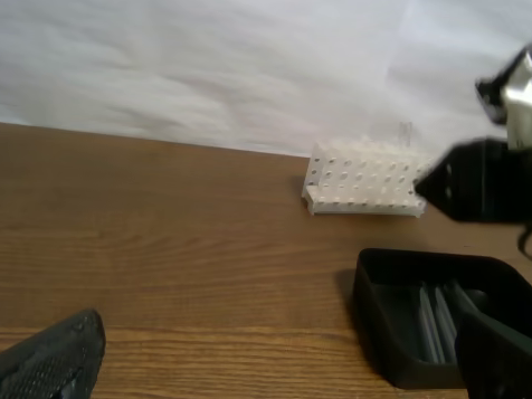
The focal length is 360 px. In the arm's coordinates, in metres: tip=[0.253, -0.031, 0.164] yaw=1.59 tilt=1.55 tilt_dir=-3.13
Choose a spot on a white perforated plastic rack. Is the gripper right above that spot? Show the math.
White perforated plastic rack: at (363, 173)
Where the gripper would land: below the image
Error right in the image ≈ 0.114 m
Error up in the image ≈ 0.385 m
Image right, in the arm's axes = (cos(yaw), sin(yaw)) = (cos(1.59), sin(1.59)) = (-0.019, 1.000)
Image up, in the arm's axes = (-sin(yaw), cos(yaw)) = (-1.000, -0.019)
Move = error right × image right + error up × image up = 0.114 × (-0.019, 1.000) + 0.385 × (-1.000, -0.019) = (-0.387, 0.107) m
Goal = tip + move = (0.253, -0.031) + (-0.387, 0.107) = (-0.134, 0.076) m
Distance to move = √((-0.387)² + 0.107²) = 0.402 m
Lined up (within 0.02 m)? 0.402 ≥ 0.02, so no
